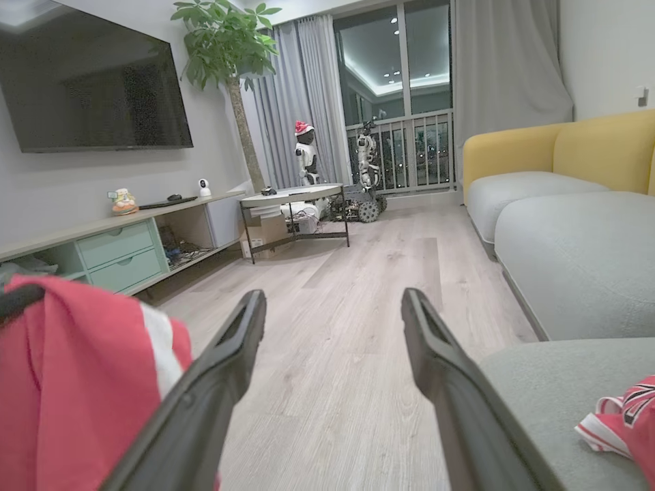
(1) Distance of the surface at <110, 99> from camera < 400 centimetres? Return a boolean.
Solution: True
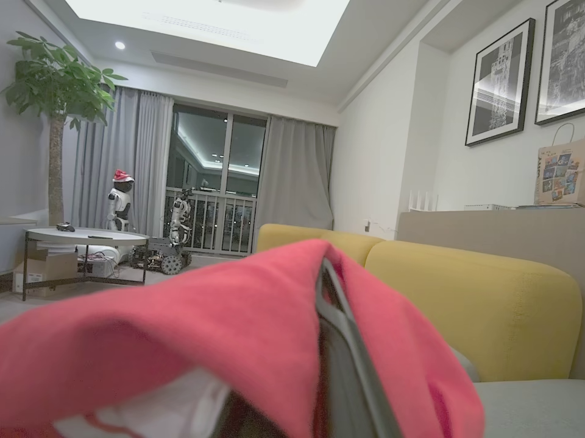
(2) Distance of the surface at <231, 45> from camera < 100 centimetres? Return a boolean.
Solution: False
